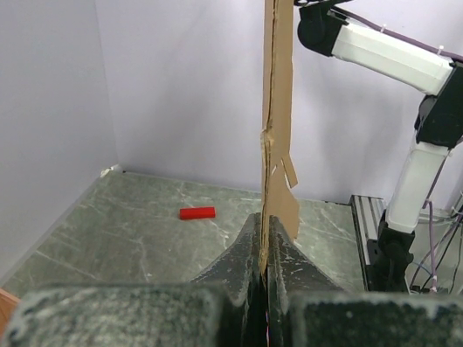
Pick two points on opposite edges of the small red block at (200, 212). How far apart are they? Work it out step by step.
True size ~ 8.6 cm
Opposite edges: (180, 214), (215, 211)
Size in the image = sqrt((215 - 180)**2 + (214 - 211)**2) = 35 px
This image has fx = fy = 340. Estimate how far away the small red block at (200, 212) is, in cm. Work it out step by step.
Depth = focal length * true size / size in the image = 340 * 8.6 / 35 = 83.5 cm
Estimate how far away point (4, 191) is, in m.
0.63
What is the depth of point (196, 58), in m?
0.84
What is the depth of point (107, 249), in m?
0.74
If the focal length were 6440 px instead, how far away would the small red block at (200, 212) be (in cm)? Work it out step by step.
Depth = focal length * true size / size in the image = 6440 * 8.6 / 35 = 1582.4 cm
